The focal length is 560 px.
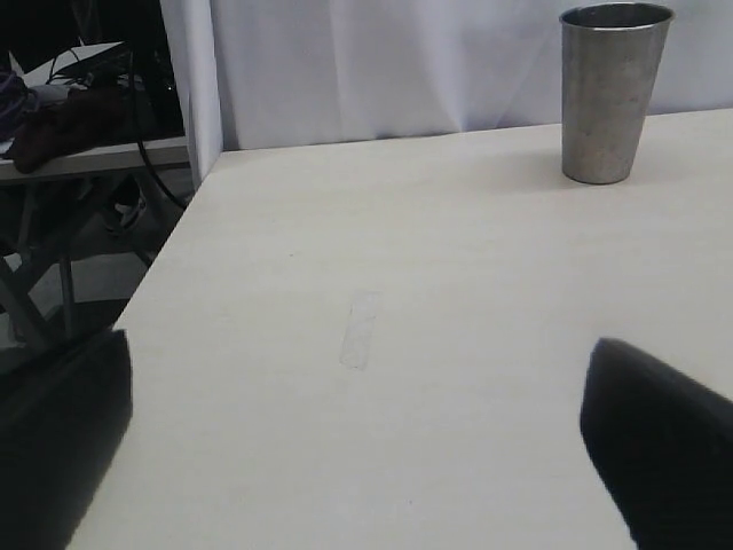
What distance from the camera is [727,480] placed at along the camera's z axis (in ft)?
0.234

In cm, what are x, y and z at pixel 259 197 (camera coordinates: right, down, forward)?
(-11.2, -5.5, 60.0)

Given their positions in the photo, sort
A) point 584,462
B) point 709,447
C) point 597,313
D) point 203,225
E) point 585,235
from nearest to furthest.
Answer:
point 709,447 < point 584,462 < point 597,313 < point 585,235 < point 203,225

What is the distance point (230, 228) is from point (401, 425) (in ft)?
0.972

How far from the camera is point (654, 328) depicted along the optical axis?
376 millimetres

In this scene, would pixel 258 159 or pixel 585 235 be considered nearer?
pixel 585 235

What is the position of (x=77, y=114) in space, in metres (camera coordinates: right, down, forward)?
(-0.403, -0.190, 0.800)

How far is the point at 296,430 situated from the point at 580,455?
0.526ft

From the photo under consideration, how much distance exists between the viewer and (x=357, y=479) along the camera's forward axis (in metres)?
0.308

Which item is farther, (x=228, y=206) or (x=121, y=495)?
(x=228, y=206)

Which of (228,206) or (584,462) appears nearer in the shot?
(584,462)

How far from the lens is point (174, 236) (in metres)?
0.553

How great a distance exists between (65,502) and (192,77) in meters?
0.617

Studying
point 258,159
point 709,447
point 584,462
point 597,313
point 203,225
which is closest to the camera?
point 709,447

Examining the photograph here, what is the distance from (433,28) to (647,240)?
1.047 ft

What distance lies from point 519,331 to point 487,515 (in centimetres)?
13.6

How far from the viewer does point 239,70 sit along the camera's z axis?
2.161 feet

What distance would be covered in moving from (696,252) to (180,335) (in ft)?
1.306

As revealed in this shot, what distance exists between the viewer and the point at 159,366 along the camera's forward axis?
401mm

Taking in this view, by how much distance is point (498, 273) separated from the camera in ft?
1.454

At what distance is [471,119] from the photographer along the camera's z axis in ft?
2.209

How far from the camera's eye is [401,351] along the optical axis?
384mm

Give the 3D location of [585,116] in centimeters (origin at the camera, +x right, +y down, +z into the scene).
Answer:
(19.6, -11.8, 50.3)
